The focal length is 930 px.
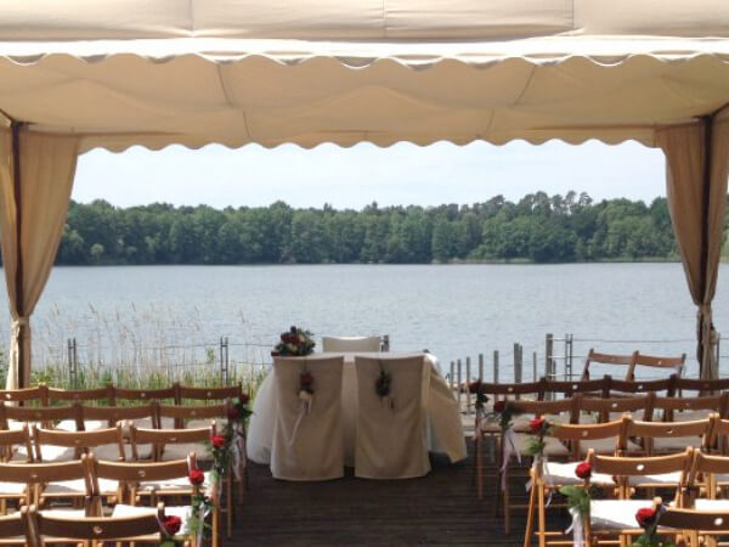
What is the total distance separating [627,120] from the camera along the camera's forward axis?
7.84 metres

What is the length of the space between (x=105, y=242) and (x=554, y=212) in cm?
1300

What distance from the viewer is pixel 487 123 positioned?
7.81 meters

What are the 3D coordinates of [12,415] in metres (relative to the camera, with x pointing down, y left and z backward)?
(0.81, 2.02, -5.34)

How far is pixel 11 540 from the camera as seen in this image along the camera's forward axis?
4.04 m

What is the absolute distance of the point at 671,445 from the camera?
601 cm

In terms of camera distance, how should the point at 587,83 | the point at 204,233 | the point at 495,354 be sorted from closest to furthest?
1. the point at 587,83
2. the point at 495,354
3. the point at 204,233

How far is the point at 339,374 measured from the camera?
21.7ft

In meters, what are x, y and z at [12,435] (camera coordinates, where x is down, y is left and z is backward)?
(0.82, 1.77, -4.67)

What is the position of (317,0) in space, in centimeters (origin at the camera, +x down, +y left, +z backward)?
(-159, 27, -540)

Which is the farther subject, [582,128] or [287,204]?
[287,204]

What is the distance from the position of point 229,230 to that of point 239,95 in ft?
62.3

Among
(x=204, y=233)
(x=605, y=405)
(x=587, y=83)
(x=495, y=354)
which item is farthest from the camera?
(x=204, y=233)

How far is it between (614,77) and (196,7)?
2668 mm

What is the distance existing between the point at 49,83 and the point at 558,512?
4.32m

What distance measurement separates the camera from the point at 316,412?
6641 mm

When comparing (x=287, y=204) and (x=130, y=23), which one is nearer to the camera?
(x=130, y=23)

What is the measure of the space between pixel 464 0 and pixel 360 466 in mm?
3322

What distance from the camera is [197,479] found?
4.03 metres

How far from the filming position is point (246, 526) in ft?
18.6

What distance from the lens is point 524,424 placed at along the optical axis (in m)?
6.35

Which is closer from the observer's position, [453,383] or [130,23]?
[130,23]

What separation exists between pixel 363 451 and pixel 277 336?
12.0 m
